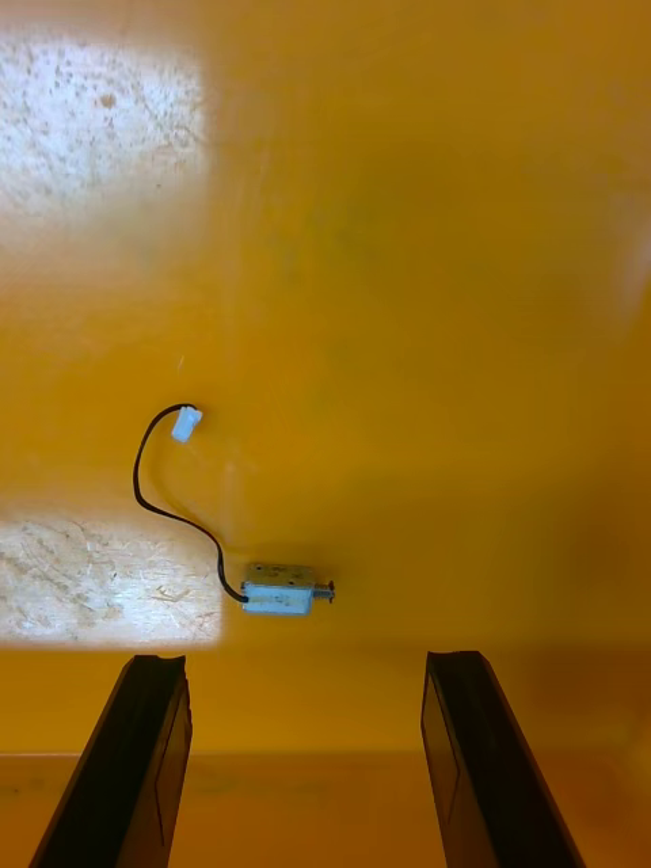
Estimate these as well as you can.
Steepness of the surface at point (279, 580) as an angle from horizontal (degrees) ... 83 deg
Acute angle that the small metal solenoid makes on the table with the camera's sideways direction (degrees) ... 7 deg
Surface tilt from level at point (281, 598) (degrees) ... 1 deg
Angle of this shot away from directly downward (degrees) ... 23 deg
